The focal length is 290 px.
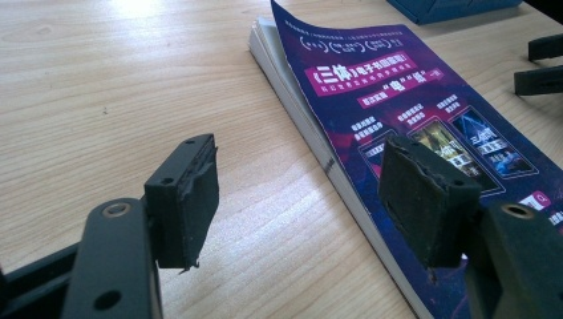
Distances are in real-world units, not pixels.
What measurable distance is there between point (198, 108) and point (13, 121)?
0.100m

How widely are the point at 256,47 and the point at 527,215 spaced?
19.6 centimetres

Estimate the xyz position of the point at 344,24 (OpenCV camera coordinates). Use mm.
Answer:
(66, -138, 293)

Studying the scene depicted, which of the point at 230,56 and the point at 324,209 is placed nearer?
the point at 324,209

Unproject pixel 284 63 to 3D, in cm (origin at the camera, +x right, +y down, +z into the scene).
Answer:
(0.3, -6.7, 20.2)

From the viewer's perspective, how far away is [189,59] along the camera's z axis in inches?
8.50

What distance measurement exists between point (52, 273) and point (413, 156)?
3.86 inches

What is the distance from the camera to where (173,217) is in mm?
75

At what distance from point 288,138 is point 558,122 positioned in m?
0.272

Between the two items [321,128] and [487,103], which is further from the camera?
[487,103]

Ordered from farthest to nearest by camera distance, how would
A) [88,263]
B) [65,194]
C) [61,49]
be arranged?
[61,49], [65,194], [88,263]

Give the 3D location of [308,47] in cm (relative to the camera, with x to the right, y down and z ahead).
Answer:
(2.2, -8.7, 22.4)

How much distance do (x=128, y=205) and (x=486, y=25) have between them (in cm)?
46.7

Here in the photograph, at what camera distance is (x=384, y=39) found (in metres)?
0.275

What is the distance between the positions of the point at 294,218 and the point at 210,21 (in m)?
0.189

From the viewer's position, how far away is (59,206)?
0.451 ft

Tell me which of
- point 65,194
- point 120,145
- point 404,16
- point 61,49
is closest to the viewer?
point 65,194

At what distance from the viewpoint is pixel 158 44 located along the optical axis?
0.218 metres

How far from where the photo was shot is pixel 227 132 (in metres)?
0.184

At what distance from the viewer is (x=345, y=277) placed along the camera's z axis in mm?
147

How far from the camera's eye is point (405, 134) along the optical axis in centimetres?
20.3

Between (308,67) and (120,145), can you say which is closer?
(120,145)

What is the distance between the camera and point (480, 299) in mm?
64
